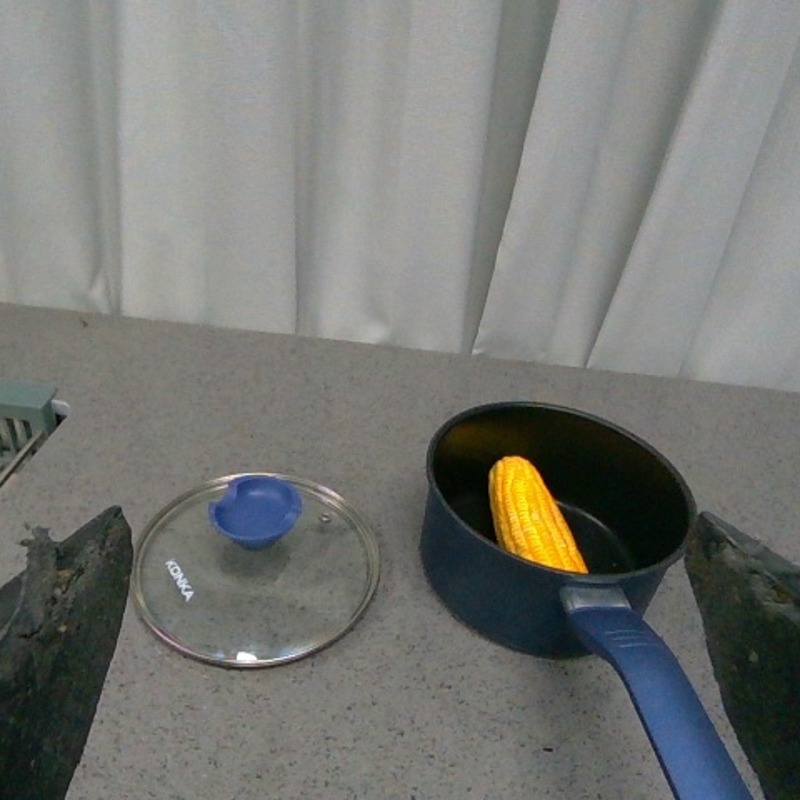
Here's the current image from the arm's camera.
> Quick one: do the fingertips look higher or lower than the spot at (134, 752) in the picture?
higher
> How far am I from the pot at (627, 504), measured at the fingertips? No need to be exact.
approximately 0.42 meters
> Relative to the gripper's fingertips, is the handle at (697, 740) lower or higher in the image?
lower
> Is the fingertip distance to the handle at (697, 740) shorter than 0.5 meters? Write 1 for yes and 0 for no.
1
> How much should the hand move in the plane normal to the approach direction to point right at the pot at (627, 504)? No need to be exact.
right by 0.19 meters / down by 0.23 meters
